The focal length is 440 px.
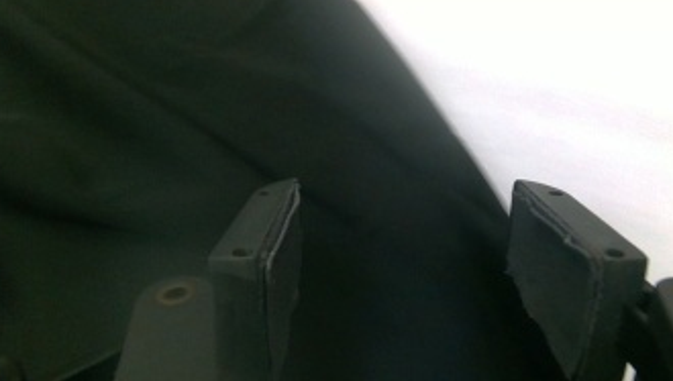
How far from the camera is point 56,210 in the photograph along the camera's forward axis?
15.6 centimetres

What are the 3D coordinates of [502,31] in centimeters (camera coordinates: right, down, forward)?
(6.8, -6.5, 17.5)

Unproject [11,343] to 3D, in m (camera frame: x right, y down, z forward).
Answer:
(-0.089, 0.042, 0.127)

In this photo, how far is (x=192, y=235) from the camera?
146mm

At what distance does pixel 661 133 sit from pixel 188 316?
0.162 meters

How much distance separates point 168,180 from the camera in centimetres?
16.1

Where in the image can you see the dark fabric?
(119, 94)

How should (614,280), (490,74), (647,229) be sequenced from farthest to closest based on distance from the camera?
(490,74)
(647,229)
(614,280)

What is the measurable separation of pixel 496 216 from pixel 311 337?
0.219 ft

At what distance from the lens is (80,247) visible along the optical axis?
14.8 centimetres

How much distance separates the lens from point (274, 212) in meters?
0.085

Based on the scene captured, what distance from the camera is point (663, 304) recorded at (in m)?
0.060

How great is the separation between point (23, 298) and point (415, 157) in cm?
12.8

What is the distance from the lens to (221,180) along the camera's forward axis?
15.9cm

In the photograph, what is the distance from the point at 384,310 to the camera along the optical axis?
124 mm

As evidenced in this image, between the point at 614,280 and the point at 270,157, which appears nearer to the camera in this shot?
the point at 614,280

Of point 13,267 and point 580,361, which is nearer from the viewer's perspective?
point 580,361

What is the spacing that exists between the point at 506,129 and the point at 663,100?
5.8 centimetres
